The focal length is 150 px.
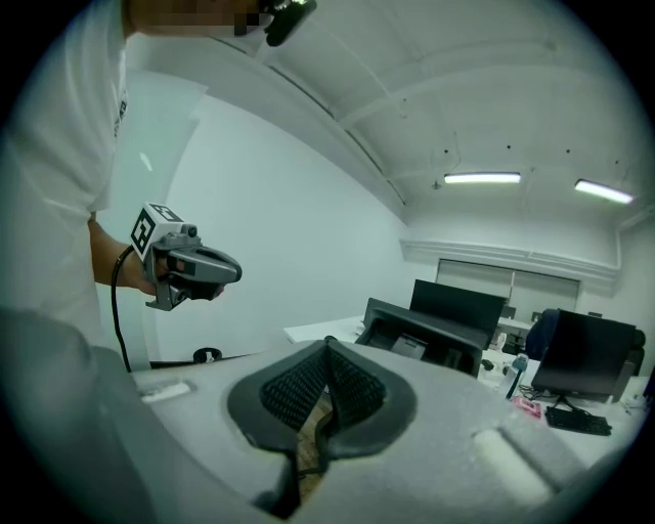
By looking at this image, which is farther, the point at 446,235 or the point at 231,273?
the point at 446,235

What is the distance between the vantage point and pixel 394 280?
3.66 m

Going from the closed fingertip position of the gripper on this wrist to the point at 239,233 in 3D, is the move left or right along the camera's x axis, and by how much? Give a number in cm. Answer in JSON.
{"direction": "left", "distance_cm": 82.1}

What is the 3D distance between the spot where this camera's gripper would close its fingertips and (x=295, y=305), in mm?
1819

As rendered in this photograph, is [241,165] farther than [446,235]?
No

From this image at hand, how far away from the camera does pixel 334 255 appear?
217.3cm

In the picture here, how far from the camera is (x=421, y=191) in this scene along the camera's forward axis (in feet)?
11.58

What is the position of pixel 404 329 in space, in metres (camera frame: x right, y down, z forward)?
(0.180, 0.159, 0.323)

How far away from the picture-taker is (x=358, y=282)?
2.63 meters

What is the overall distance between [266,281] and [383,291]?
2605 millimetres

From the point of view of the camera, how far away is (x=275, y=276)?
1.61m

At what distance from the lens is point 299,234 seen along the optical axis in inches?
69.36

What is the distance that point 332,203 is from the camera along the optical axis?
2053 mm

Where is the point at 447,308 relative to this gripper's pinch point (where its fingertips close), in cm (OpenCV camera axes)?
(85.1, 28.1, 79.7)

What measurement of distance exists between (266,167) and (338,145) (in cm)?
152.0

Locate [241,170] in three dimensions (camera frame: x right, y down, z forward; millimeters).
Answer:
(-827, -865, 1228)

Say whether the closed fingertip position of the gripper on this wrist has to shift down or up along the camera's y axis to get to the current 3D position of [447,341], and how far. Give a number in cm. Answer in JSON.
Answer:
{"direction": "down", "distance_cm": 10.6}

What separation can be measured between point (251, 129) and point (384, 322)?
1956mm

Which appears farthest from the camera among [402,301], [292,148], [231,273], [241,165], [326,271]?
[402,301]

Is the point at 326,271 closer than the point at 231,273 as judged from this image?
No

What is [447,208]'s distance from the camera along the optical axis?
3.17 metres

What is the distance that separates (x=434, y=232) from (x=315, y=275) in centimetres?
330.7

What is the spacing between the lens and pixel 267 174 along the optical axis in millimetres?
1415

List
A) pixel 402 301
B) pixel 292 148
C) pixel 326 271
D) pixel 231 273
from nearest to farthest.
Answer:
pixel 231 273 → pixel 292 148 → pixel 326 271 → pixel 402 301

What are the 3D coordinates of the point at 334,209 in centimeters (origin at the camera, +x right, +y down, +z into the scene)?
(8.5, -72.8, 208.9)

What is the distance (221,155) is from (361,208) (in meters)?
2.11

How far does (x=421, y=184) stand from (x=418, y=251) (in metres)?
1.74
